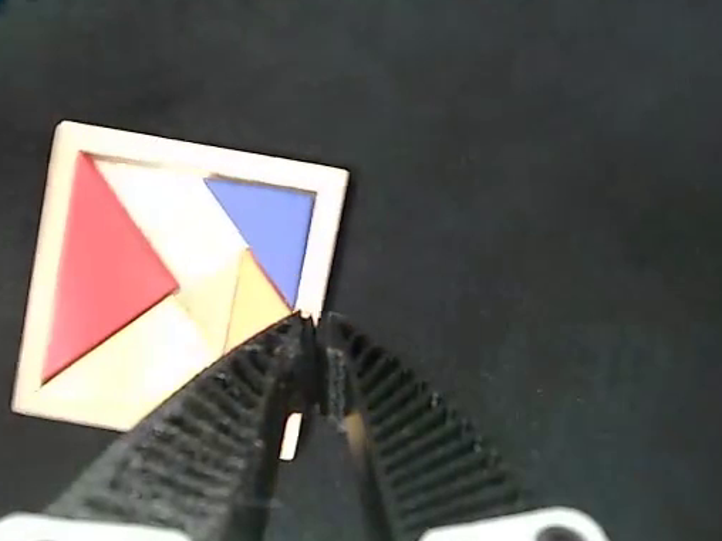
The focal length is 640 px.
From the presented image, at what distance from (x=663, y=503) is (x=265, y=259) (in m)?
0.198

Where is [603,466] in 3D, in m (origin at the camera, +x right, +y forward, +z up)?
(0.103, 0.274, -0.084)

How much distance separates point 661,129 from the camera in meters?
0.264

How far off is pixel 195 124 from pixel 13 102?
75mm

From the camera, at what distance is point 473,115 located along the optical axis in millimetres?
266

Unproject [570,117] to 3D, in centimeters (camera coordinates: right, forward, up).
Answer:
(8.8, 26.5, 6.4)

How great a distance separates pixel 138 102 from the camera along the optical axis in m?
0.269

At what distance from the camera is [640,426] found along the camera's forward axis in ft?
0.891

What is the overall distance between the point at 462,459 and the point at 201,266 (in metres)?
0.198

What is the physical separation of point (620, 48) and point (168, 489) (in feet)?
0.827

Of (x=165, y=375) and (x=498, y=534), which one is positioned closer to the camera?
(x=498, y=534)

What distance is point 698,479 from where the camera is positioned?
27.1 cm

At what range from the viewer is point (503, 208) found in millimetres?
268

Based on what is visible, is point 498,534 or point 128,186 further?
point 128,186

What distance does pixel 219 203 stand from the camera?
269 millimetres

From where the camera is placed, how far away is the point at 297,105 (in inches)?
10.58

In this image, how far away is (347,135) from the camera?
26.9 cm

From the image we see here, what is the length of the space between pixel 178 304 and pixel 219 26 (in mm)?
118

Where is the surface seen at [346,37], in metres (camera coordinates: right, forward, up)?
(-0.006, 0.267, 0.098)

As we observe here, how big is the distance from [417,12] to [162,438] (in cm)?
22.2

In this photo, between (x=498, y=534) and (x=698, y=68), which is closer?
(x=498, y=534)
